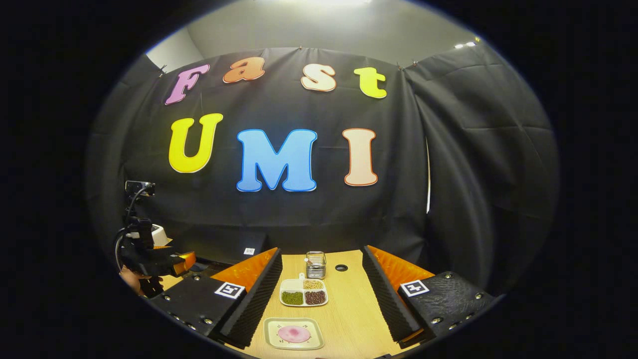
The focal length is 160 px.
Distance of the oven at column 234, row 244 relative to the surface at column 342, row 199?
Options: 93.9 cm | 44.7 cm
44.7 cm
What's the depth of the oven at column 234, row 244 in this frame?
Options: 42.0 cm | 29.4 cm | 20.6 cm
42.0 cm
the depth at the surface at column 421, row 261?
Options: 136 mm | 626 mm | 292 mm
626 mm
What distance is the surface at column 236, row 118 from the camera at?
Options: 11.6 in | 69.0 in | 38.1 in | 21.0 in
21.0 in
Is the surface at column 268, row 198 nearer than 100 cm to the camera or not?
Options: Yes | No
Yes
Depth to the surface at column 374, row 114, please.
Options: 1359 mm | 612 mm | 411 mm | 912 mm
612 mm
